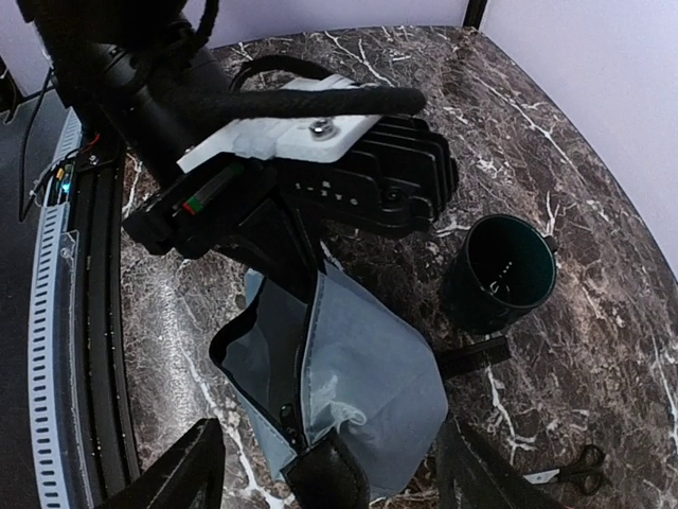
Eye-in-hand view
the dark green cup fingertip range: 12.0 inches
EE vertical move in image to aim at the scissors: Down
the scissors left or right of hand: Right
